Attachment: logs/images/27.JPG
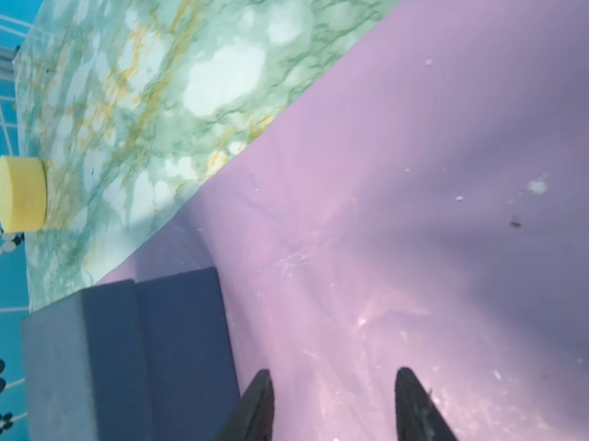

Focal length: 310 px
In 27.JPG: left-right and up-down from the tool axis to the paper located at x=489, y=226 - Right 5.8 cm and up 3.1 cm.
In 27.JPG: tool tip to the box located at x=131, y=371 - 11.3 cm.
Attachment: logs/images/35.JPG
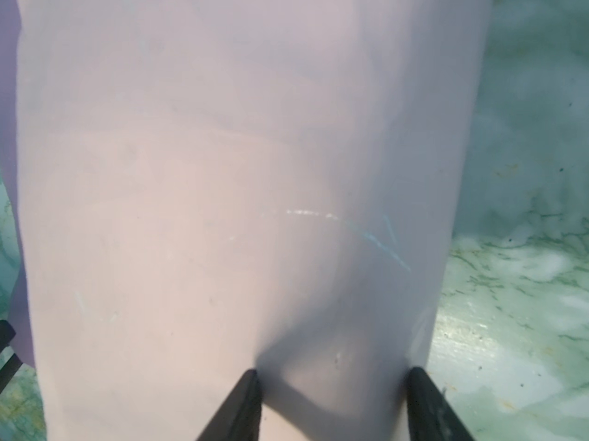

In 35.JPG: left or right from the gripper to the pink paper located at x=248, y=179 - Left.
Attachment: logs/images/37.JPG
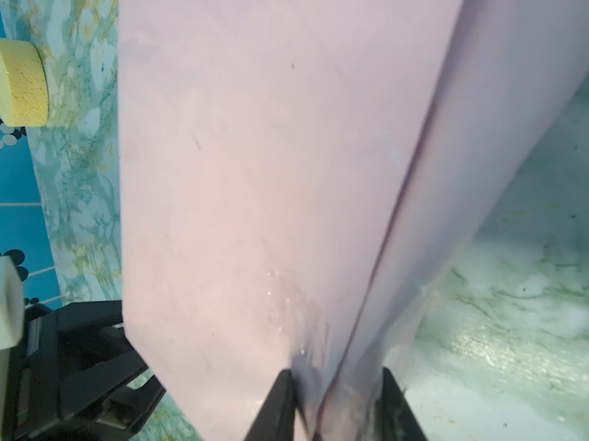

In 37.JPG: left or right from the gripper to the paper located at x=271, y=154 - Left.
